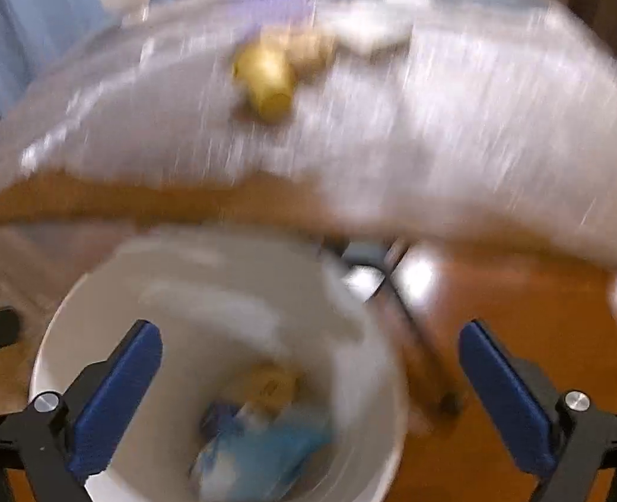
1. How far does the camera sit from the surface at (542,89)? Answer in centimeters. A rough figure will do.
22
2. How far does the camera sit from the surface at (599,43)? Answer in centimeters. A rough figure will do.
101
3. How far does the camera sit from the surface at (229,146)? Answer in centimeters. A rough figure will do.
20
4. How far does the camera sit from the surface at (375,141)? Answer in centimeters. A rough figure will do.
20
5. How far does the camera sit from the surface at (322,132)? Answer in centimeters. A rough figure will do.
20
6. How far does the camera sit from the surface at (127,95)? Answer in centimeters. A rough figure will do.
26
